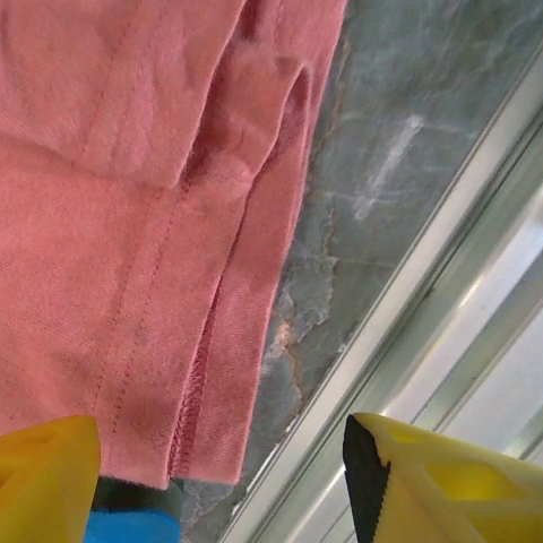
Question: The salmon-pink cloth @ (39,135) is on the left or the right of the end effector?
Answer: Left.

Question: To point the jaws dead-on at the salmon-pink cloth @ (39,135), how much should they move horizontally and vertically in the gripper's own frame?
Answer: Left: 0.04 metres; up: 0.06 metres.

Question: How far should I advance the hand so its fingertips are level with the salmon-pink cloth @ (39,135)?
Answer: About 0.02 metres.

